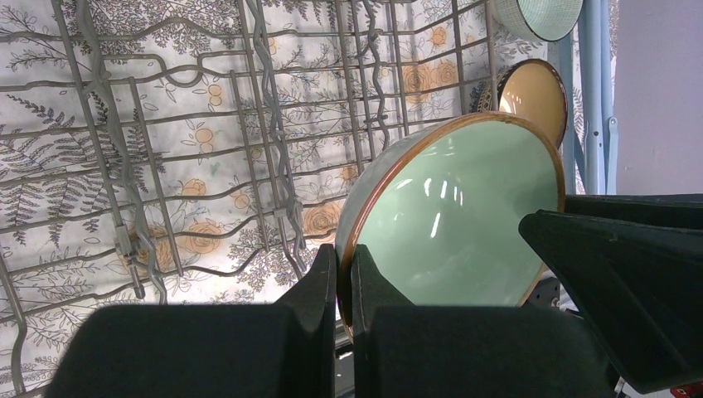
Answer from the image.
How much distance separates the camera from the surface at x=37, y=88? Use centimetres. Tell me briefly. 23.0 centimetres, roughly.
Distance of the surface at x=182, y=245 from the lens? Use centimetres. Answer in a sentence. The depth is 28.4 centimetres.
I'd like the distance from the camera to the surface at x=665, y=204. Use centimetres. Answer in a sentence. I'd say 14.3 centimetres.
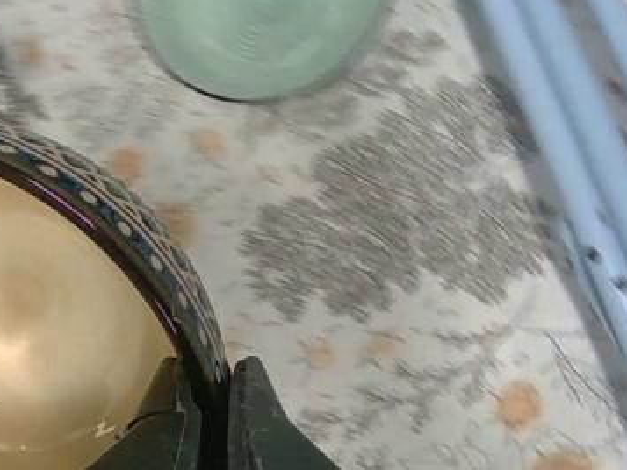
How much distance separates the camera from the surface at x=508, y=342? Use centimetres. Tell me briefly. 35.9 centimetres, roughly.
Distance of the surface at x=411, y=225 from the lens? Use centimetres. Answer in a sentence. The depth is 36.7 centimetres.
I'd like the distance from the camera to the surface at x=343, y=88. Use centimetres. Answer in a sentence. I'd say 37.5 centimetres.
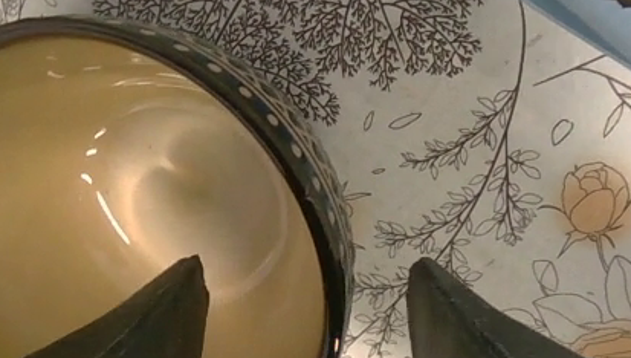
How much distance separates the camera from the surface at x=11, y=251? Use centimetres. Tell me briefly. 17.5 centimetres, roughly.
Distance of the surface at x=307, y=113 from the lens? Use centimetres. Answer in a sentence. The depth is 18.2 centimetres.
I'd like the distance from the camera to the surface at x=465, y=31. Use centimetres. Answer in a sentence. I'd say 16.3 centimetres.
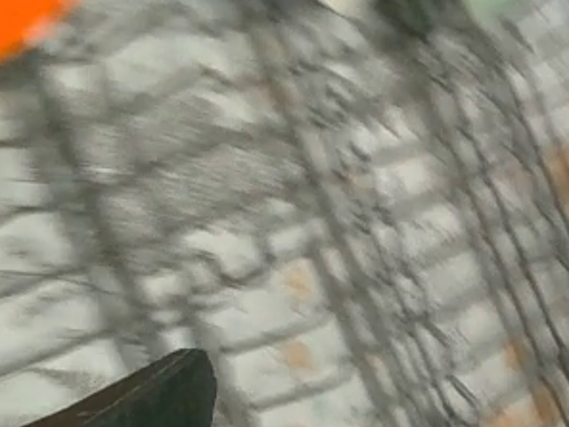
How much distance separates the camera from the surface at x=294, y=22? Use centimetres. Tell me briefly. 44.1 centimetres, roughly.
Distance of the surface at x=311, y=232 from the lens? Use centimetres. Answer in a sentence. The depth is 41.8 centimetres.
I'd like the distance from the camera to the surface at x=232, y=242. Use centimetres. Answer in a sentence. I'd say 40.3 centimetres.
